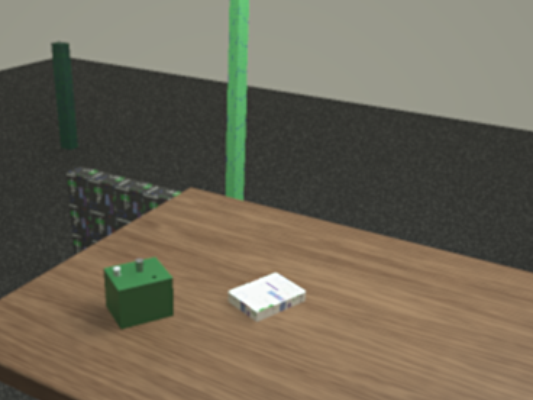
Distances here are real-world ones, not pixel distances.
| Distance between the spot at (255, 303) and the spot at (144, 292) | 0.142 m |
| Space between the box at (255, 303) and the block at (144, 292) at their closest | 0.077 m |
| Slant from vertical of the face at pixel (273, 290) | 90 deg |
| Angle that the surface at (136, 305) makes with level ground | 90 deg |
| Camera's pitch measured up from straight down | 66 deg |
